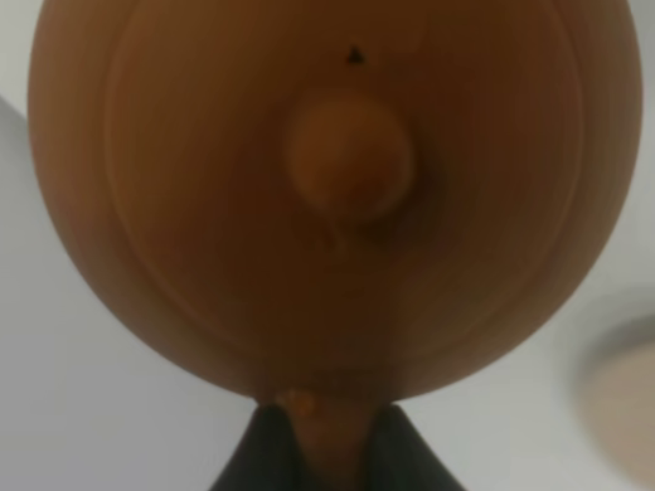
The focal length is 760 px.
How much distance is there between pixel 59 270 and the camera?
1.019 feet

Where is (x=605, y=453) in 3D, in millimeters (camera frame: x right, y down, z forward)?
(112, 84, 316)

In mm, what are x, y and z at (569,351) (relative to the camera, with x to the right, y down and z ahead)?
(92, 40, 297)

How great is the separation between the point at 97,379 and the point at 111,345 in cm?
1.6

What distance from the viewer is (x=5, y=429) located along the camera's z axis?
0.32 metres

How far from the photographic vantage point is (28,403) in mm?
316

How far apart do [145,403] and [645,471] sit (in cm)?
20.6

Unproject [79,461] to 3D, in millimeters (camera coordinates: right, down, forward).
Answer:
(-106, 93, 330)

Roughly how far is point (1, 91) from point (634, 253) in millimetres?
233

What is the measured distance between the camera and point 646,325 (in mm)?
279

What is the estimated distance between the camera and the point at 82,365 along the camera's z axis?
318 mm

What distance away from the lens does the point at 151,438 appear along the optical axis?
13.23 inches

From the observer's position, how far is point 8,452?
0.32 metres

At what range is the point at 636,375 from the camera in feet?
0.94

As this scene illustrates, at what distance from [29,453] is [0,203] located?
0.11m

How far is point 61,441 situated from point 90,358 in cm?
3.9

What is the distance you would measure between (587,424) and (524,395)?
26 mm

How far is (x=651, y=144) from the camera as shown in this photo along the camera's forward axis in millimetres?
224
